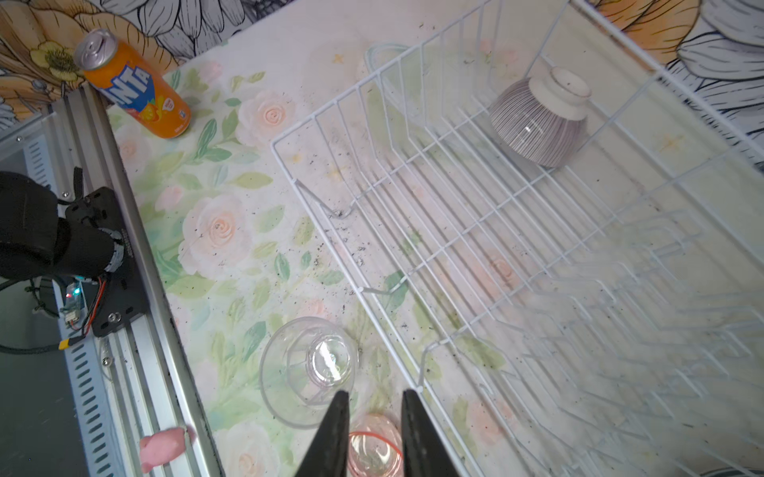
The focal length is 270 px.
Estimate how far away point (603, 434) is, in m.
0.270
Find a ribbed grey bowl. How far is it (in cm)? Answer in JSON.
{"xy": [539, 134], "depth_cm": 28.2}
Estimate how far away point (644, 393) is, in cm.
27.5
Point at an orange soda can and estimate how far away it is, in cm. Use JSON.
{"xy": [112, 65], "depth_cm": 30.7}
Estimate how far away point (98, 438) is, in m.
0.316
